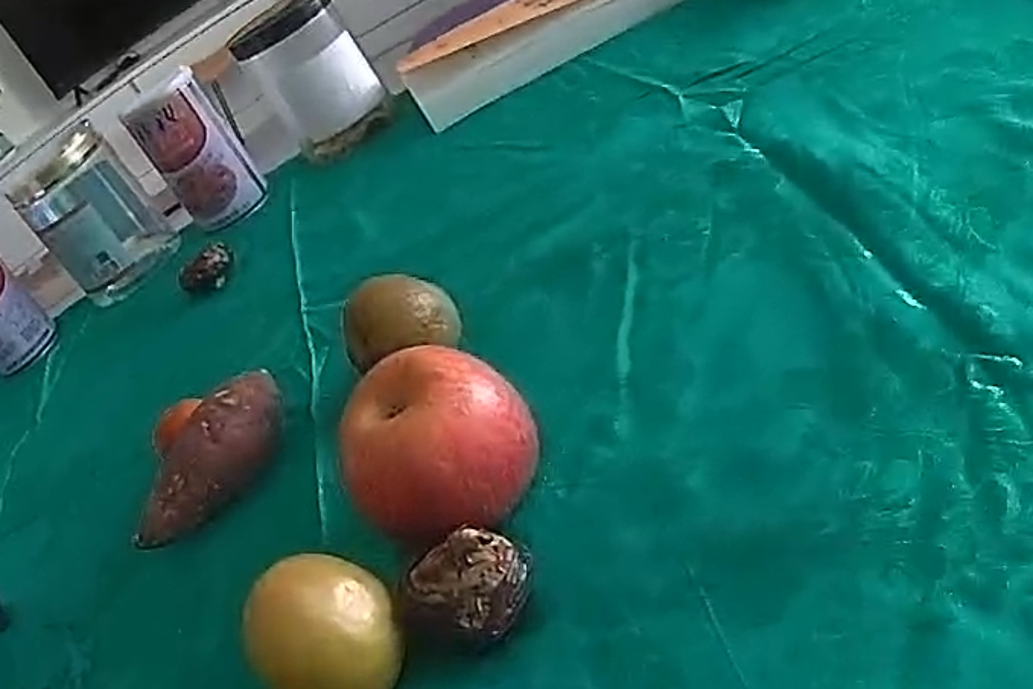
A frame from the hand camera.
To make space for a caption beside the red apple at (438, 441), away from the sweet potato, should the image be padded on the left or right edge?
A: right
B: left
=> A
Copying the photo's arrangement of the sweet potato and the red apple onto a shelf, which side would the sweet potato occupy, left or right?
A: right
B: left
=> B
If rows were numbered upward starting from the bottom edge, which of the dark round fruit at (464, 592) or the red apple would be in a lower-numbered row?
A: the red apple
B: the dark round fruit
=> B
When adding a border on one side to centre the green cloth at (1030, 365), which side gets the border, left or right?
A: right
B: left
=> A
